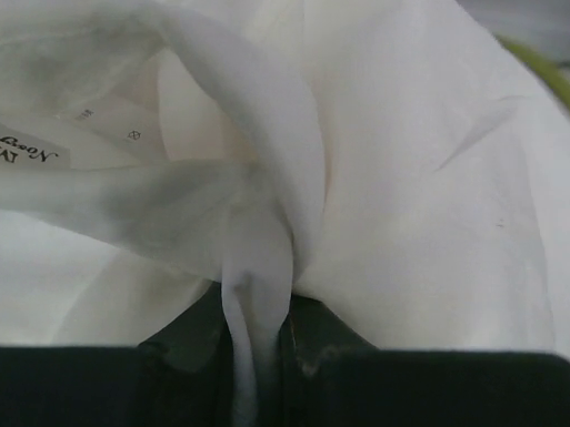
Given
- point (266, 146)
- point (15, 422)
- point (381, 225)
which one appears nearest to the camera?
point (15, 422)

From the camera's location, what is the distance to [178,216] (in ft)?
0.383

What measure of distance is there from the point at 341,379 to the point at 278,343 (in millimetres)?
45

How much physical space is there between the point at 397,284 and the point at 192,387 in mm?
93

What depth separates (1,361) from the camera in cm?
3.3

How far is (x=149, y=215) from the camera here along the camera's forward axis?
11.6 centimetres

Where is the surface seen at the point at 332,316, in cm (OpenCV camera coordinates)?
(1.0, 2.2, 9.2)

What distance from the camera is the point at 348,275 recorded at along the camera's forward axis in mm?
123

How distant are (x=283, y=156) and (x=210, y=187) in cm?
2.1

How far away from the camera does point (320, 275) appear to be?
0.119 meters

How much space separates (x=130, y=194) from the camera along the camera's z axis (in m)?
0.114

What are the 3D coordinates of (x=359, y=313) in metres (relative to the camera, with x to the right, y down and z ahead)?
(0.021, 0.028, 0.121)

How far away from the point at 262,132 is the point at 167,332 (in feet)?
0.177

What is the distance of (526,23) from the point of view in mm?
378

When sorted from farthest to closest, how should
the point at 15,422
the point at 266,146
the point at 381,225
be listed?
the point at 381,225 → the point at 266,146 → the point at 15,422

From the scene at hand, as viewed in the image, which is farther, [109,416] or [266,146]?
[266,146]

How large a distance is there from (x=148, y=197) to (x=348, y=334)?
6.5 cm

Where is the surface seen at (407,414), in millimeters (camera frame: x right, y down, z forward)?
(9, 15, 31)

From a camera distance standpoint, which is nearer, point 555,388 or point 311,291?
point 555,388

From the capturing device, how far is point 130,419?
3.0cm

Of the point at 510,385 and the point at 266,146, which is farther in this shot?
the point at 266,146

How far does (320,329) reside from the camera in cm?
8.4
